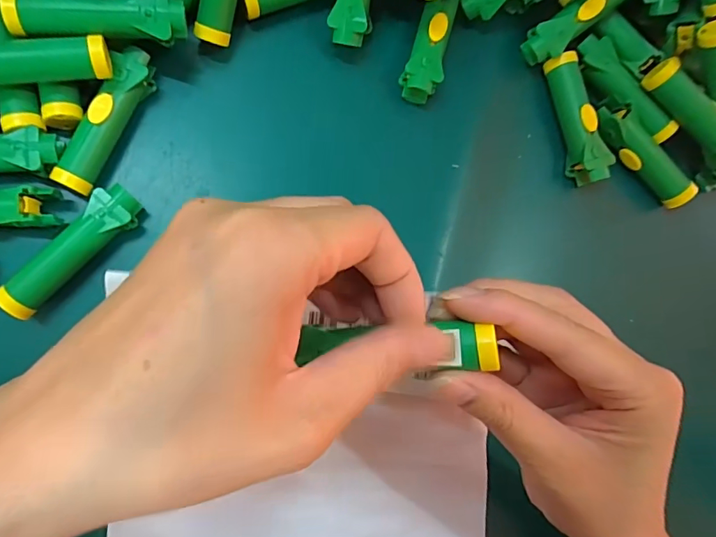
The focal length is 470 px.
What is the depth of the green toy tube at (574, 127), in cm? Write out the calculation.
Edges: (549, 59), (595, 182)
Physical span ≈ 8.3 cm
Span in pixels = sqrt((595 - 549)^2 + (182 - 59)^2) = 131 px
Depth = focal length * physical span / span in pixels = 470 * 8.3 / 131 = 29.8 cm
